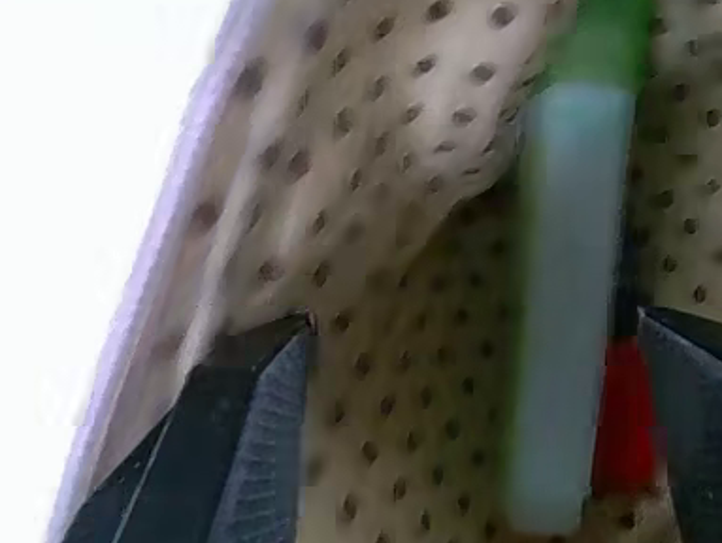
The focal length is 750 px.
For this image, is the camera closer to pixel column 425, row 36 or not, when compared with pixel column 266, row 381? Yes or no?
no
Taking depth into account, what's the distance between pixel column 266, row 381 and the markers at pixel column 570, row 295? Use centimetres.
roughly 6.1 centimeters
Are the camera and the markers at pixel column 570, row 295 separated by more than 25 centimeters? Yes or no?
no
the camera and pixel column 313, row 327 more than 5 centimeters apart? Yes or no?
yes
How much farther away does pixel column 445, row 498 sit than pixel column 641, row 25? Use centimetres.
roughly 2.0 centimeters
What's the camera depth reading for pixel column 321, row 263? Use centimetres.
roughly 10.4 centimeters
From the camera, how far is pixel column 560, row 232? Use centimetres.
roughly 11.8 centimeters
